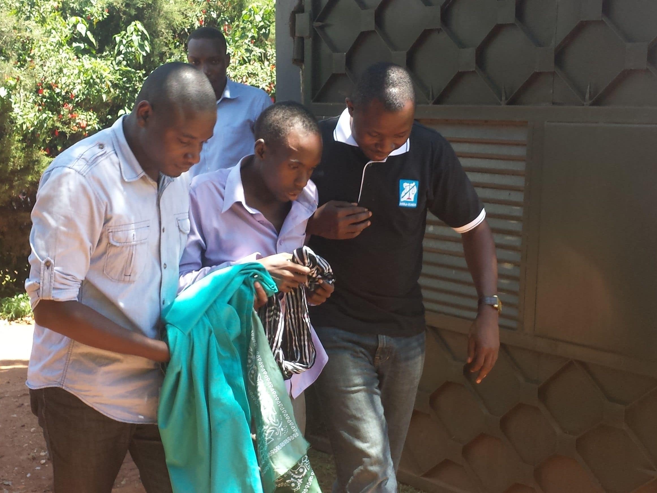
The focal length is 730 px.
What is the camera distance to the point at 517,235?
11.4 ft

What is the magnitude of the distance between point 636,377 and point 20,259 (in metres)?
7.53

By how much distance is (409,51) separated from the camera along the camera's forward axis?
382 centimetres

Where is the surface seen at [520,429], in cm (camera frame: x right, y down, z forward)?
(96, 92, 365)

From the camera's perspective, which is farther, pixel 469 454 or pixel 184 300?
pixel 469 454

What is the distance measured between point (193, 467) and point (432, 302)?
202cm

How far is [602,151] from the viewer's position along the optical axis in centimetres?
314

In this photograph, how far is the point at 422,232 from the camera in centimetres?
292

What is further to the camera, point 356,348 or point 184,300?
point 356,348

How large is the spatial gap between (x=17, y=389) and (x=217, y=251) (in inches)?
168

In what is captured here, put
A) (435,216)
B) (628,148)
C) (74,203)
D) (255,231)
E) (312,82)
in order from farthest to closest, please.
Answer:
(312,82) → (435,216) → (628,148) → (255,231) → (74,203)

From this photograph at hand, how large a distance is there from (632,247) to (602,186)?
29 cm

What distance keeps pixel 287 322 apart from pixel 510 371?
5.42ft

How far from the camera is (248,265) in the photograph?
2.21 m

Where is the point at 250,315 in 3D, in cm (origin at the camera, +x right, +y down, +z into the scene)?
(-24, 21, 222)

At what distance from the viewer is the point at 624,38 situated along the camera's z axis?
302cm

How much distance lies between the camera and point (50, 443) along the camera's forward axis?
2172mm

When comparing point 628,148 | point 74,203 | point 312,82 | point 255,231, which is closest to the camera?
point 74,203

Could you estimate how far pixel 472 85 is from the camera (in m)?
3.60

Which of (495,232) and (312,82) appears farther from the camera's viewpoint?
(312,82)

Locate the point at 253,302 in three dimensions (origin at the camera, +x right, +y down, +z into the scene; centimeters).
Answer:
(-23, 17, 221)

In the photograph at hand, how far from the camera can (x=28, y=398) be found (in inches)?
225

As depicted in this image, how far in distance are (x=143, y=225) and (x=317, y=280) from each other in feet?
1.98
